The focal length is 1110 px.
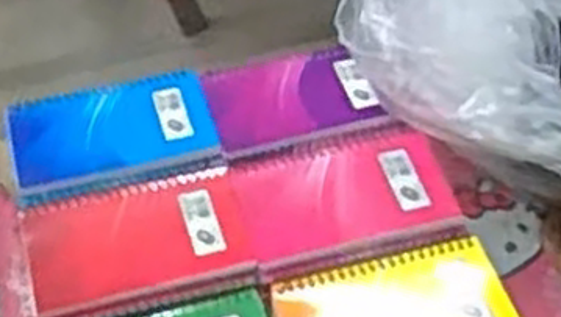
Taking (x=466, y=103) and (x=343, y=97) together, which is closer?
(x=466, y=103)

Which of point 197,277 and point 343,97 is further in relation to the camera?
point 343,97

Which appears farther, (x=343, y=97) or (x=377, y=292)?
(x=343, y=97)

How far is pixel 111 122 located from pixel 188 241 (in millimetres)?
118

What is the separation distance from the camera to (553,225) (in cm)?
75.2

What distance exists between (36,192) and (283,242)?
0.534 ft

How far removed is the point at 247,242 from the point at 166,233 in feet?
0.17

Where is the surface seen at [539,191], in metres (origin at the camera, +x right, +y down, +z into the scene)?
(0.174, 0.022, 0.741)

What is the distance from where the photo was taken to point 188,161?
0.73m

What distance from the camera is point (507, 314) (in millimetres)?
645

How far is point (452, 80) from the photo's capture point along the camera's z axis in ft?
2.20

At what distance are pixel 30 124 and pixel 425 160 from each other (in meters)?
0.27

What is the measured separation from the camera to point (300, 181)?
72.0cm

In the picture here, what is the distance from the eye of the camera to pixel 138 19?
6.446 feet

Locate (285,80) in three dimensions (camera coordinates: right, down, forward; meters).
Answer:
(0.003, -0.054, 0.774)

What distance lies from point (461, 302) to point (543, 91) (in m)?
0.14

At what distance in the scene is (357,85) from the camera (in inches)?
30.45

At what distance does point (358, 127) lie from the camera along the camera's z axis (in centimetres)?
74.5

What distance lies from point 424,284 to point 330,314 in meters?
0.06

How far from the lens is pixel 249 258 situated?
687 millimetres

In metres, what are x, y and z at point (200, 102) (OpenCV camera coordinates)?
(-0.055, -0.039, 0.773)
